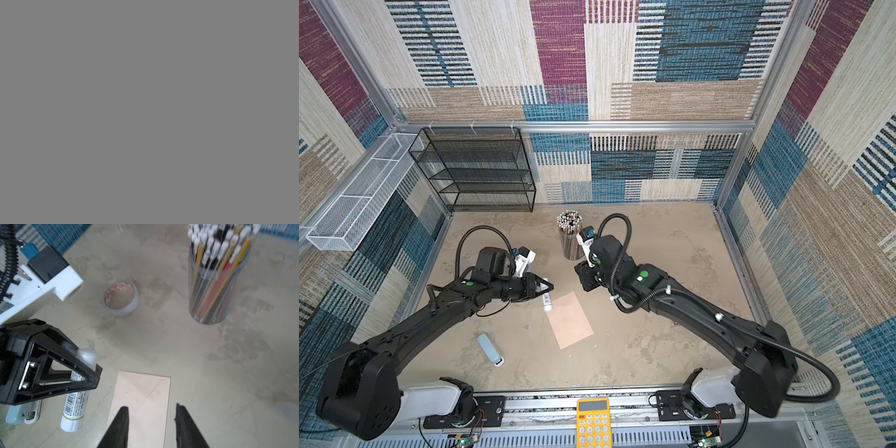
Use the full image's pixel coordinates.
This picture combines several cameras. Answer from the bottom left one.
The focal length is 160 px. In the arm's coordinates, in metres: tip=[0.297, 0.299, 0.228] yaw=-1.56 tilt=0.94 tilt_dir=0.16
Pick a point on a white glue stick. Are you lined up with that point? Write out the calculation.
White glue stick: pixel (76, 408)
Going straight down, the gripper lands at: (175, 411)
Offset right in the picture ~ -0.106 m
Offset up in the picture ~ 0.007 m
Picture right, in the arm's axes = (cos(yaw), sin(yaw)) = (cos(-1.56), sin(-1.56)) = (0.011, -1.000)
Picture up, in the arm's axes = (-sin(yaw), cos(yaw)) = (1.000, 0.011)
Move = offset right * picture right + offset up * picture up = -0.106 * (0.011, -1.000) + 0.007 * (1.000, 0.011) = (0.006, 0.106) m
New position = tip + move = (0.297, 0.299) + (0.006, 0.106) = (0.303, 0.405) m
Distance to move = sqrt(0.006**2 + 0.106**2) = 0.106 m
Lined up (within 0.02 m)? 0.106 >= 0.02, so no
